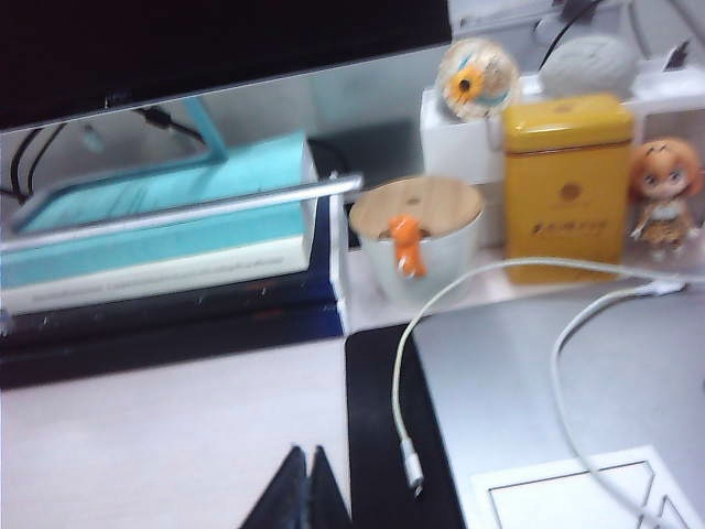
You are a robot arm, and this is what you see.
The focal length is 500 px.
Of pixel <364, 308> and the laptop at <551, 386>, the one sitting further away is pixel <364, 308>.
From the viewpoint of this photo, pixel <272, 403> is three hundred forty-nine millimetres away.
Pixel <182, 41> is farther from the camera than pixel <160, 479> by seventy-four millimetres.
